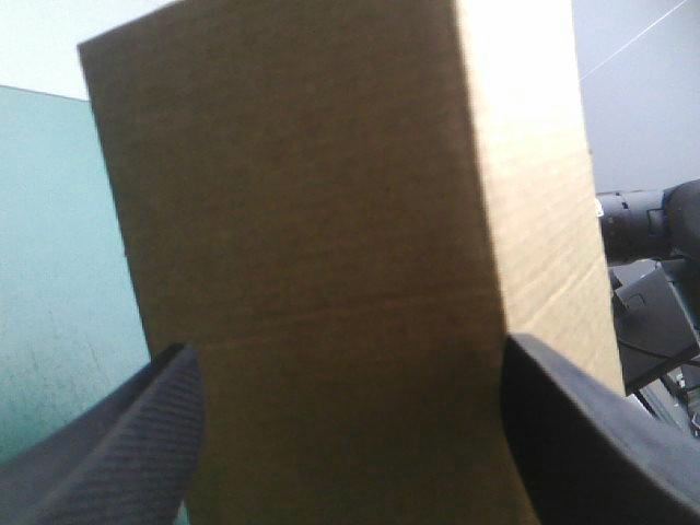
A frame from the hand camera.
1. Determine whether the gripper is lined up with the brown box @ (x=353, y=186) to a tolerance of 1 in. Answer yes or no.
No
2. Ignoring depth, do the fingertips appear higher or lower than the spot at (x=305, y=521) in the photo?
Higher
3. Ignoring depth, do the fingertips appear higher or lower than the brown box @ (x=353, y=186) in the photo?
Lower
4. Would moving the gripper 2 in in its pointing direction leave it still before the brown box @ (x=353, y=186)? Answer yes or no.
No
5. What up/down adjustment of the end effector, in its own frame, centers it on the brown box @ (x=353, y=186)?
Up: 1.5 in
